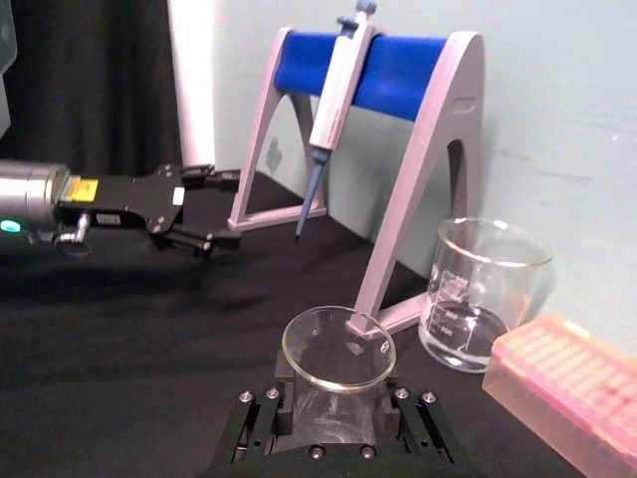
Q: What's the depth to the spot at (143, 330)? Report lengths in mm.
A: 374 mm
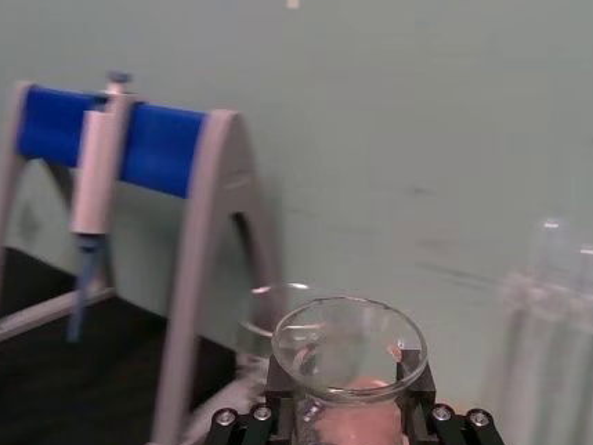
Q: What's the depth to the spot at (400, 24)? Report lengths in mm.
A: 403 mm
